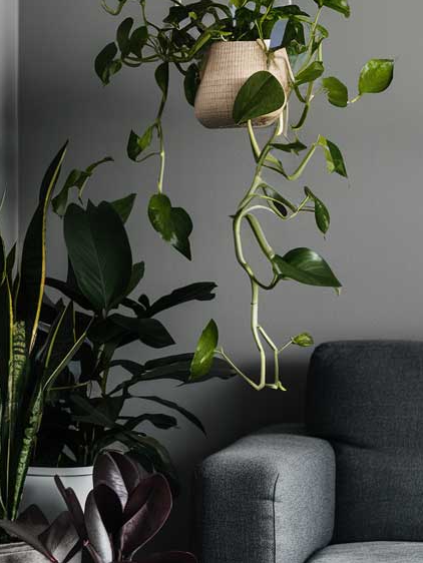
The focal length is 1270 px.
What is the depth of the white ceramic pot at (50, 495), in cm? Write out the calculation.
Edge pixels: (23, 488), (92, 487)
Actual span ≈ 14.0 cm
Span in pixels = √((92 − 23)² + (488 − 487)²) = 69 px
Depth = focal length × actual span ÷ span in pixels = 1270 × 14.0 ÷ 69 = 257.7 cm
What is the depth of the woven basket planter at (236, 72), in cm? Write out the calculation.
Edge pixels: (198, 86), (290, 86)
Actual span ≈ 19.5 cm
Span in pixels = 290 − 198 = 92 px
Depth = focal length × actual span ÷ span in pixels = 1270 × 19.5 ÷ 92 = 269.2 cm
